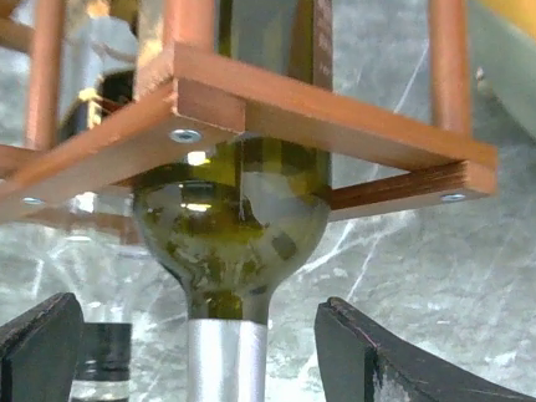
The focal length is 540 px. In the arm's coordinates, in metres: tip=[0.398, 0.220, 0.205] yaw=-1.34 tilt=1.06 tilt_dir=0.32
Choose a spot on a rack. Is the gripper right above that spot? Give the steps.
Rack: pixel (218, 96)
Where the gripper would land: (221, 316)
Error right in the picture ≈ 0.012 m
Error up in the picture ≈ 0.046 m
Picture right, in the arm's axes = (cos(yaw), sin(yaw)) = (cos(-1.34), sin(-1.34)) = (0.229, -0.973)
Picture up, in the arm's axes = (-sin(yaw), cos(yaw)) = (0.973, 0.229)
Move = error right · picture right + error up · picture up = 0.012 · (0.229, -0.973) + 0.046 · (0.973, 0.229) = (0.048, -0.001) m
Goal = tip + move = (0.398, 0.220) + (0.048, -0.001) = (0.446, 0.219) m
Length of the move = √(0.048² + (-0.001)²) = 0.048 m
Lined up (within 0.02 m)? 0.048 ≥ 0.02, so no
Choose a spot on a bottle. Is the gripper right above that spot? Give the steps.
Bottle: pixel (229, 207)
Where the gripper would land: (221, 316)
Error right in the picture ≈ 0.005 m
Error up in the picture ≈ 0.036 m
Picture right, in the arm's axes = (cos(yaw), sin(yaw)) = (cos(-1.34), sin(-1.34)) = (0.229, -0.973)
Picture up, in the arm's axes = (-sin(yaw), cos(yaw)) = (0.973, 0.229)
Move = error right · picture right + error up · picture up = 0.005 · (0.229, -0.973) + 0.036 · (0.973, 0.229) = (0.036, 0.003) m
Goal = tip + move = (0.398, 0.220) + (0.036, 0.003) = (0.434, 0.223) m
Length of the move = √(0.036² + 0.003²) = 0.036 m
Lined up (within 0.02 m)? 0.036 ≥ 0.02, so no
